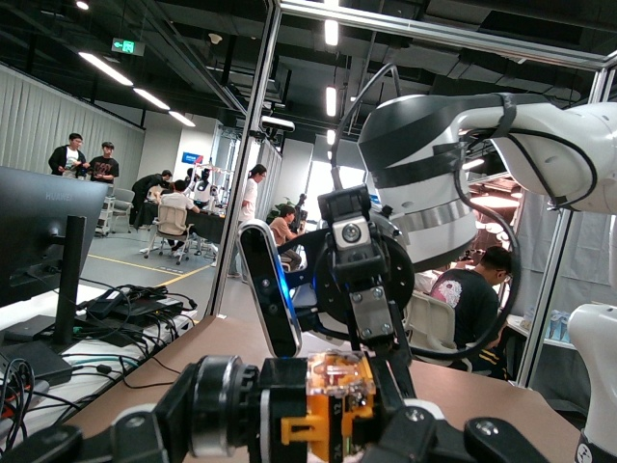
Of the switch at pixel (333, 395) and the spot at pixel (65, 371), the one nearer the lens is the switch at pixel (333, 395).
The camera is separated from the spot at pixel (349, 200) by 317 mm.
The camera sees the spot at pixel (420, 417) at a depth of 110 mm.
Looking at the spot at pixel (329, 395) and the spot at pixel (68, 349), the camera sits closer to the spot at pixel (329, 395).
